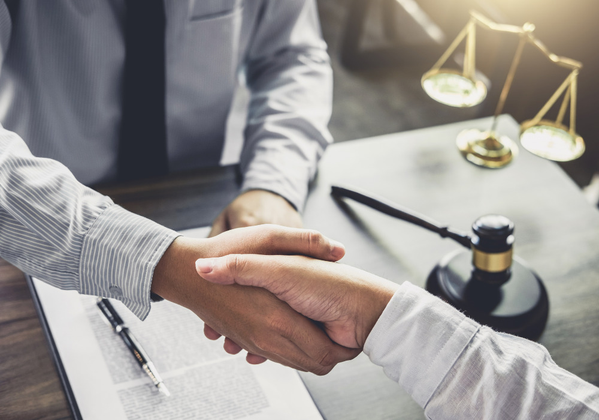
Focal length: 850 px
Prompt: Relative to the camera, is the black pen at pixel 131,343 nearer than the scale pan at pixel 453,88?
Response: yes

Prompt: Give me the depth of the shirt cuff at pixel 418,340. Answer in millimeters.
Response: 733 millimeters.

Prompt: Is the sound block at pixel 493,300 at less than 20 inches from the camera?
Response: no

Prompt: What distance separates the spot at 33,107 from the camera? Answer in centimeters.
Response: I'd say 96.6 centimeters.

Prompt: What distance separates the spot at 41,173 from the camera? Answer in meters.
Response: 0.786 meters or so.

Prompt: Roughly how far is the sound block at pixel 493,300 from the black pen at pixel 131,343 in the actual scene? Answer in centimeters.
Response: Approximately 35.0 centimeters.

